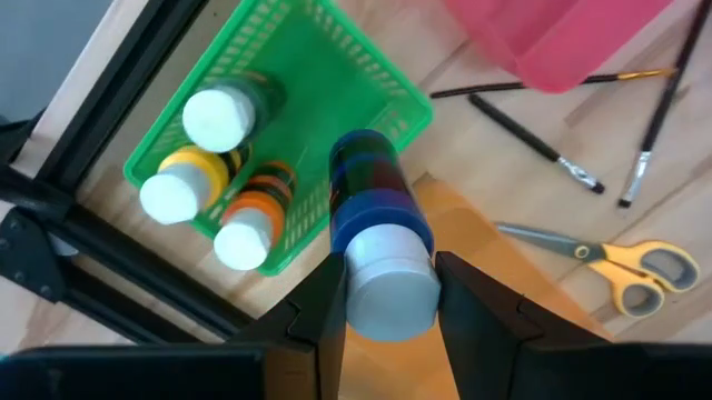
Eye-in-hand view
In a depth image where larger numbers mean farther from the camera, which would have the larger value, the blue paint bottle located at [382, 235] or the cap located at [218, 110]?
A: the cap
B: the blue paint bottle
A
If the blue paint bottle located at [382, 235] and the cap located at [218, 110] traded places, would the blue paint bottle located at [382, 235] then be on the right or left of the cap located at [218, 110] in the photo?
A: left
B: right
A
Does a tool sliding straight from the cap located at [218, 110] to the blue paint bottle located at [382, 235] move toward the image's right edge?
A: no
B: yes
B
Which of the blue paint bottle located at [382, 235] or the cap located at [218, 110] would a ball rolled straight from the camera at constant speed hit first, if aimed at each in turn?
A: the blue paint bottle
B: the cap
A
